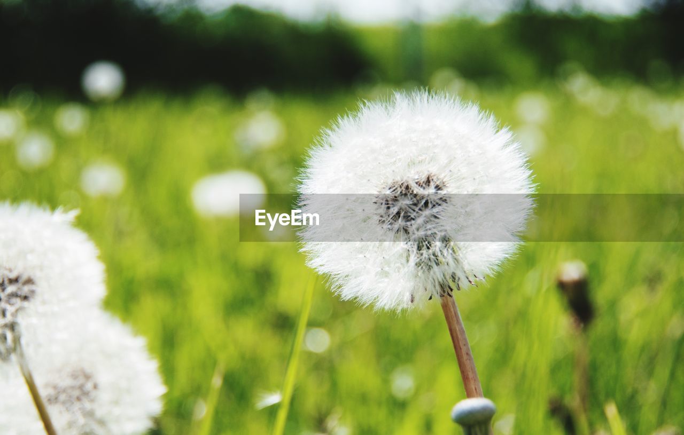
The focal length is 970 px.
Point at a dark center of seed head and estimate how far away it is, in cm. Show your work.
Position in the image: (412, 206)
Edge pixels: (380, 224), (445, 186)
Span in the image = sqrt((445 - 380)**2 + (224 - 186)**2) = 75 px
Real span ~ 1.5 cm
Distance from the camera = focal length * real span / span in the image = 970 * 1.5 / 75 = 19.4 cm
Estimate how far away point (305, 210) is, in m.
0.206
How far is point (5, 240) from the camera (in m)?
0.211
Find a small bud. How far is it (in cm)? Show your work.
Position in the image: (576, 290)
Edge pixels: (568, 261), (585, 325)
Span in the image = sqrt((585 - 568)**2 + (325 - 261)**2) = 66 px
Real span ~ 2.0 cm
Distance from the camera = focal length * real span / span in the image = 970 * 2.0 / 66 = 29.4 cm
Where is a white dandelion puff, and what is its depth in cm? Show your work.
Position in the image: (414, 200)
Edge pixels: (307, 253), (518, 147)
Span in the image = sqrt((518 - 307)**2 + (253 - 147)**2) = 236 px
Real span ~ 4.9 cm
Distance from the camera = focal length * real span / span in the image = 970 * 4.9 / 236 = 20.1 cm
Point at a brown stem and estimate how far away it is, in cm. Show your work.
Position in the image: (461, 347)
Edge pixels: (446, 295), (476, 396)
Span in the image = sqrt((476 - 446)**2 + (396 - 295)**2) = 105 px
Real span ~ 1.9 cm
Distance from the camera = focal length * real span / span in the image = 970 * 1.9 / 105 = 17.6 cm
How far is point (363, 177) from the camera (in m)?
0.203
